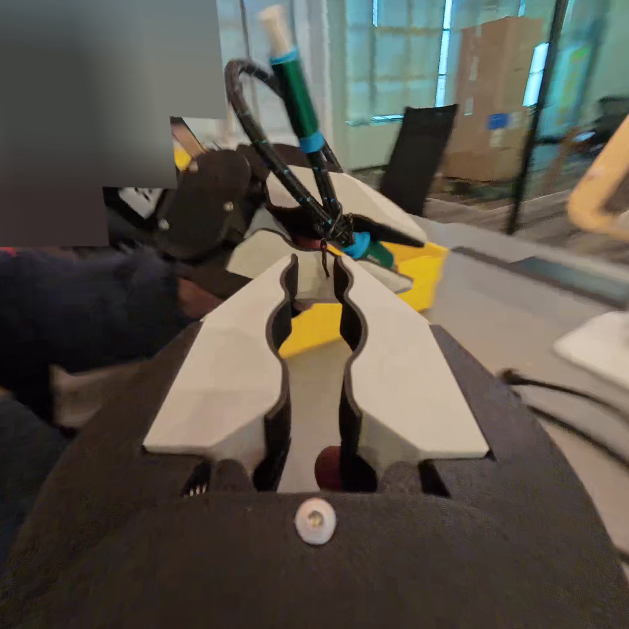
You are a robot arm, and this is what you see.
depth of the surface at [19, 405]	23.3 centimeters
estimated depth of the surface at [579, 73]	405.7 centimeters
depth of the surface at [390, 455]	7.0 centimeters
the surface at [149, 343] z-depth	30.7 centimeters
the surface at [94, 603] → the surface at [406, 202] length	145.6 centimeters
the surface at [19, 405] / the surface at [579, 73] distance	614.0 centimeters
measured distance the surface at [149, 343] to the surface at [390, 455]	28.9 centimeters
